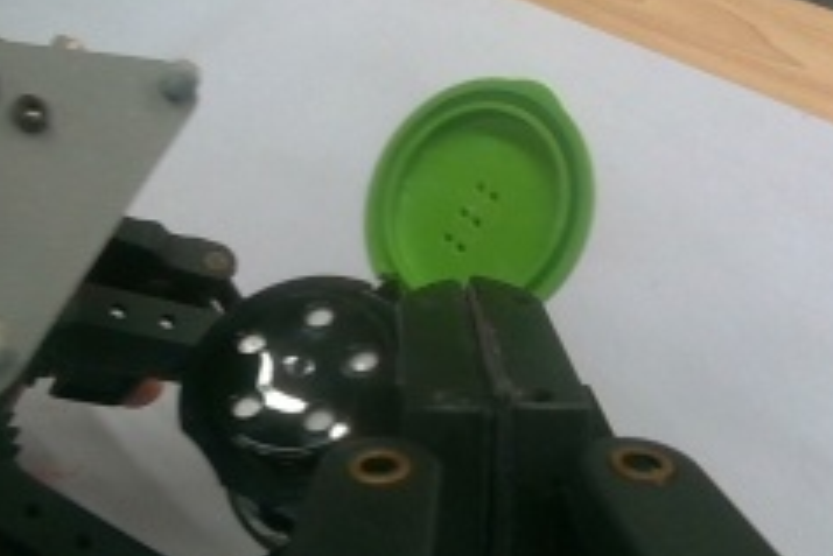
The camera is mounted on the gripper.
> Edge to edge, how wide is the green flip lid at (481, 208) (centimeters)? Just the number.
3.7
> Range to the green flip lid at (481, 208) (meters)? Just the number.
0.124
